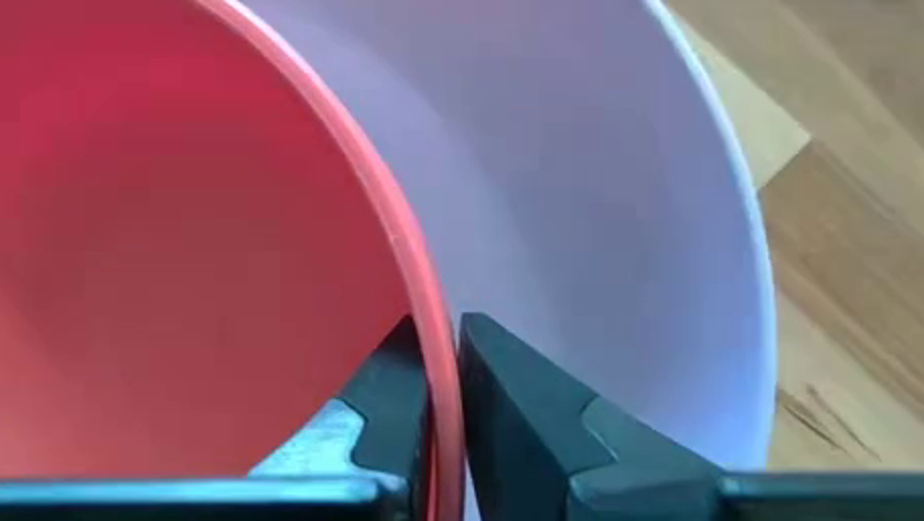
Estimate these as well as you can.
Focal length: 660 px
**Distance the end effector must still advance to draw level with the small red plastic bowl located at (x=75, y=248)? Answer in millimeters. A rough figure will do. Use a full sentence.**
Along where the gripper points, the separation between its tips and the small red plastic bowl located at (x=75, y=248) is 33 mm.

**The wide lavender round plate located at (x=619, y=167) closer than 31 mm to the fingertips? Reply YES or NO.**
NO

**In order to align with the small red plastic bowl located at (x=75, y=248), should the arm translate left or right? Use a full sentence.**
For alignment with the small red plastic bowl located at (x=75, y=248), the direction of travel is left.

